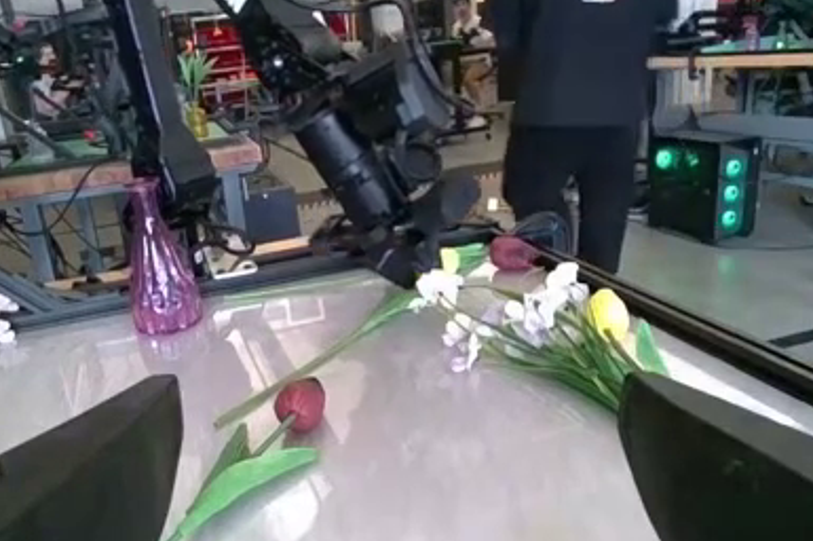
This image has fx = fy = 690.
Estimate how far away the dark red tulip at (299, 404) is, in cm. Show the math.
Physical span ≈ 3.6 cm
Edges: (299, 379), (299, 432)
Span in pixels = 432 − 379 = 53 px
Depth = focal length × physical span ÷ span in pixels = 690 × 3.6 ÷ 53 = 46.9 cm
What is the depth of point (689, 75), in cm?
356.7
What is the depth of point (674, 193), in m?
3.561
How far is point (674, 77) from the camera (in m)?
3.749
